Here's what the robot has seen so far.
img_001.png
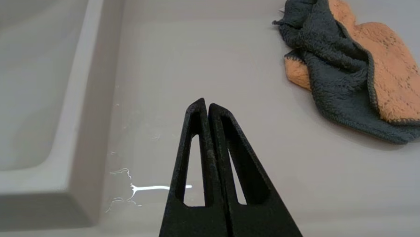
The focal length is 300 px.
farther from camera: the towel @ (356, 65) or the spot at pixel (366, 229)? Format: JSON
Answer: {"answer": "towel @ (356, 65)"}
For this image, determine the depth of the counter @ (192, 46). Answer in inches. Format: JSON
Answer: {"answer_in": 12.3}
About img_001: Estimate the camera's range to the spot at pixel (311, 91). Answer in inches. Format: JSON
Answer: {"answer_in": 11.4}
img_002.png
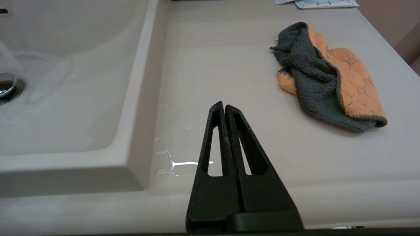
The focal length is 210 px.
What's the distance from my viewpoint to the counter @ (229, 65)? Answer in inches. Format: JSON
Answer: {"answer_in": 12.3}
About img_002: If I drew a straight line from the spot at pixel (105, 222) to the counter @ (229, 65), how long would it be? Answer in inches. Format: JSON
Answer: {"answer_in": 9.8}
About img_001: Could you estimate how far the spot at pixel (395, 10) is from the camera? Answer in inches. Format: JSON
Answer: {"answer_in": 14.4}
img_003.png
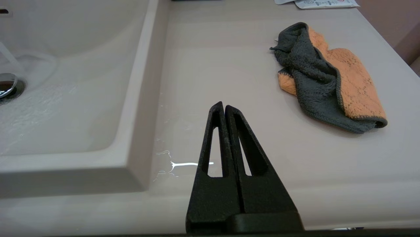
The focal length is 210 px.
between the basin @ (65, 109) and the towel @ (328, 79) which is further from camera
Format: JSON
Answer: {"answer": "basin"}
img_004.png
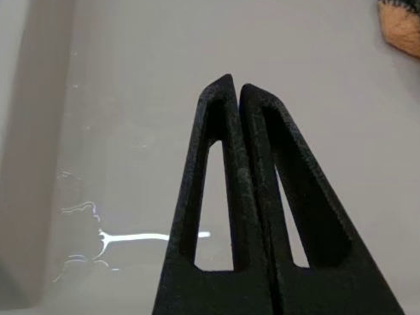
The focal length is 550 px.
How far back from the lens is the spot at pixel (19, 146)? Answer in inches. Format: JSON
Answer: {"answer_in": 8.5}
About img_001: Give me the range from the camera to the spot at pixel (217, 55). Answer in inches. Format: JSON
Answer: {"answer_in": 12.1}
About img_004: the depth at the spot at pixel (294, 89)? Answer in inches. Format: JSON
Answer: {"answer_in": 10.8}
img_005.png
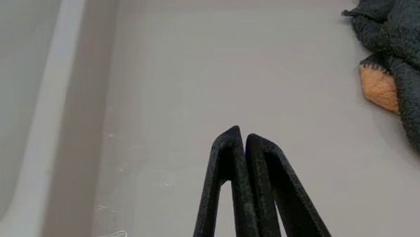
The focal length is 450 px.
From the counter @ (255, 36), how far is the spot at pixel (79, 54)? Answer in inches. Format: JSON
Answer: {"answer_in": 5.1}
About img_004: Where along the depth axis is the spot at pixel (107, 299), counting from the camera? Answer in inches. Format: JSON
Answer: {"answer_in": 8.9}
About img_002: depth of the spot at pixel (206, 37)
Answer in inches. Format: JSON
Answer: {"answer_in": 13.7}
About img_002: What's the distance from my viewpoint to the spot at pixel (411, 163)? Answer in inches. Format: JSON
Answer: {"answer_in": 9.2}
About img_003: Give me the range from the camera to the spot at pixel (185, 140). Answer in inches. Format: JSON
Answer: {"answer_in": 9.9}
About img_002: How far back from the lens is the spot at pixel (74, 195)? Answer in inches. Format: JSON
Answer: {"answer_in": 8.7}
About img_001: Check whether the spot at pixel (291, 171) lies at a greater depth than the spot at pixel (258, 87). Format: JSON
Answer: {"answer": false}
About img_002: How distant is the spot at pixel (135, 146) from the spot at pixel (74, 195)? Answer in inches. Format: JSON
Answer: {"answer_in": 3.7}
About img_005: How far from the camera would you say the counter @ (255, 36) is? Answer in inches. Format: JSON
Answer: {"answer_in": 12.9}
